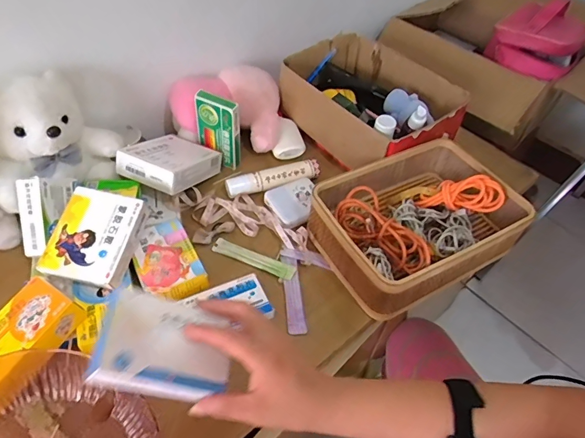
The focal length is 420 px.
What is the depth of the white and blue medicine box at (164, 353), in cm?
37.4
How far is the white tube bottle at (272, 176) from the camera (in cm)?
72.3
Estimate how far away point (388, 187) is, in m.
0.596
